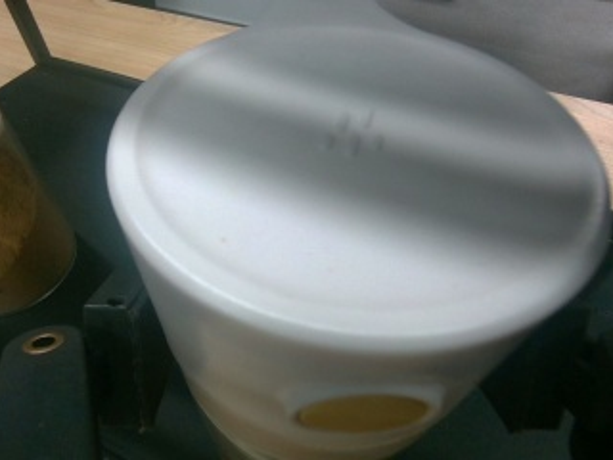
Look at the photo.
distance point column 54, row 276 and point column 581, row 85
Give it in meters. Roughly 1.753 m.
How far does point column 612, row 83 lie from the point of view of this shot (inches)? Roughly 59.3 in.
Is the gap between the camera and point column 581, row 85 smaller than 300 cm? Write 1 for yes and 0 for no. 1
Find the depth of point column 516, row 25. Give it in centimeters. Roughly 173.8 cm.
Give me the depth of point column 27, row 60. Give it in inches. Roughly 11.7 in.
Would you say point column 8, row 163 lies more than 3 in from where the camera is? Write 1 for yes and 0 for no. 1
